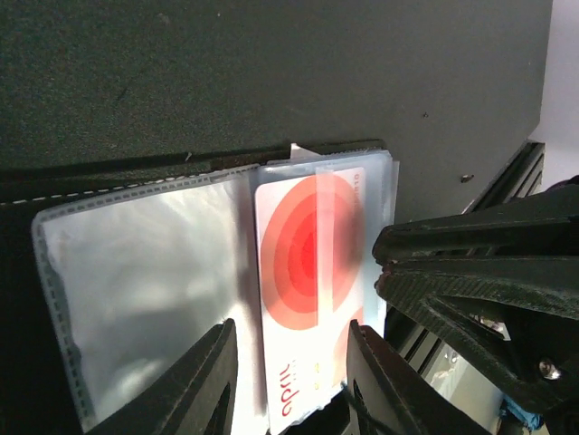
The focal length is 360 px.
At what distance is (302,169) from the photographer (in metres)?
0.111

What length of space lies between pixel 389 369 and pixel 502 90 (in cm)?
33.8

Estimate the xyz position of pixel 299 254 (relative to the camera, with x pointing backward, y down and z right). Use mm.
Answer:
(-114, 11, 3)

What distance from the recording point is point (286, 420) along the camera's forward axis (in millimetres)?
123

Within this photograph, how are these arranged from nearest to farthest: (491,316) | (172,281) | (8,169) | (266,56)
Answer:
(8,169) → (172,281) → (266,56) → (491,316)

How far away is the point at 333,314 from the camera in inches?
5.19

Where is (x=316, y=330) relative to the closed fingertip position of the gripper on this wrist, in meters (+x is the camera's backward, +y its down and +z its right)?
(-0.030, 0.006, 0.009)

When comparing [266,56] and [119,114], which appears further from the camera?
[266,56]

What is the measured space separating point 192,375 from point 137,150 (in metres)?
0.051

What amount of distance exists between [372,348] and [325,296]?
0.051 m

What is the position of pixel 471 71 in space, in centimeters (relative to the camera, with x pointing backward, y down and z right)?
(-24.7, -10.5, 12.8)

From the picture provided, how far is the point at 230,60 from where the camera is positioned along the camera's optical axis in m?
0.097

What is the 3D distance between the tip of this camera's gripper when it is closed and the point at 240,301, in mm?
19

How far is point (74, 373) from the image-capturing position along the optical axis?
0.234 feet

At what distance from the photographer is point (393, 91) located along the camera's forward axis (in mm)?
168

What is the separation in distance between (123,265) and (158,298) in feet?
0.040

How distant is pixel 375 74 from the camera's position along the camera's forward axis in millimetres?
154

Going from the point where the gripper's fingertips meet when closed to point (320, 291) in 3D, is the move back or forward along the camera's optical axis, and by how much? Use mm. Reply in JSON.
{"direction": "forward", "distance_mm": 28}

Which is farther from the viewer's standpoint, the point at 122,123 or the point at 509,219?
the point at 509,219

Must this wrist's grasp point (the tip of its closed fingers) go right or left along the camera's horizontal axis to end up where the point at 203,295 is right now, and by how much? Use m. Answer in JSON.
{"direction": "left", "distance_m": 0.023}

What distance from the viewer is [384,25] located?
15.3cm

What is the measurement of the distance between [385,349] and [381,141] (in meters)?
0.111

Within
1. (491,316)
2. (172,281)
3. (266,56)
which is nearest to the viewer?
(172,281)

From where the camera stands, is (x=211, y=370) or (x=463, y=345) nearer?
(x=211, y=370)

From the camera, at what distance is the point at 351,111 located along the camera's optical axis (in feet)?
0.473

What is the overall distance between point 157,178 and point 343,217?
0.067m

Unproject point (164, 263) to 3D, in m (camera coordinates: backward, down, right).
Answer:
(-0.082, 0.010, -0.029)
